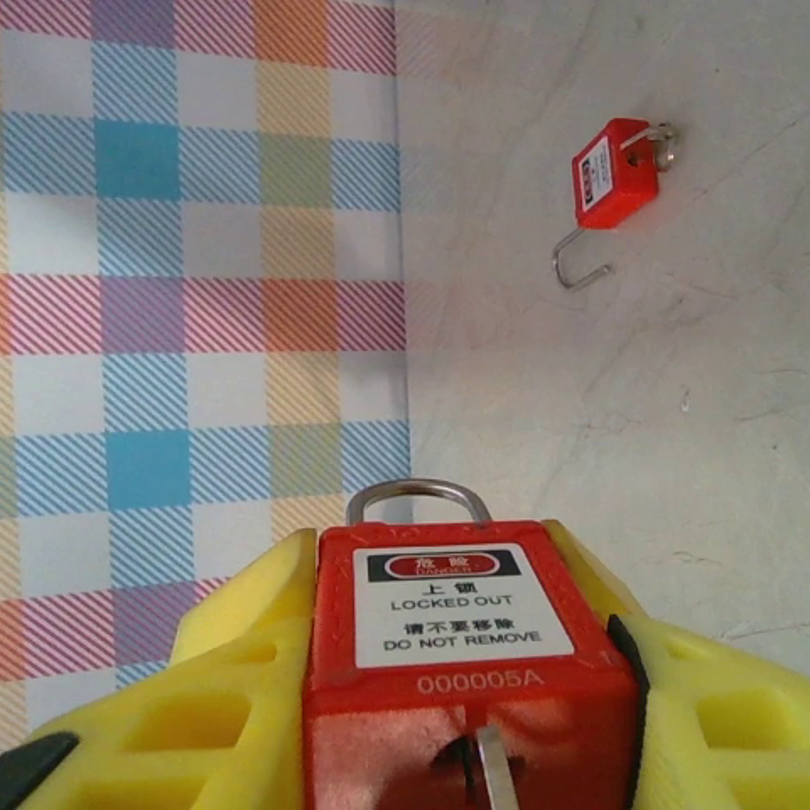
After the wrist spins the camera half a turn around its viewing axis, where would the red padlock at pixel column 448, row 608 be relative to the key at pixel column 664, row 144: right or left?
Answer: right
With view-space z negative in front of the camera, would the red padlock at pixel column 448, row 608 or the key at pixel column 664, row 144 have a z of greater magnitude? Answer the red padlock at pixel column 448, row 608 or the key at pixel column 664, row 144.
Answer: the key
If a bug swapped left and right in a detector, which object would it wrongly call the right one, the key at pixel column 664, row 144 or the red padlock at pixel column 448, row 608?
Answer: the red padlock
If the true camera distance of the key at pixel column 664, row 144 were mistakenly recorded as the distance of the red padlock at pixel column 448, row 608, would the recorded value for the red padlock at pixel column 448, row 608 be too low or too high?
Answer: too high
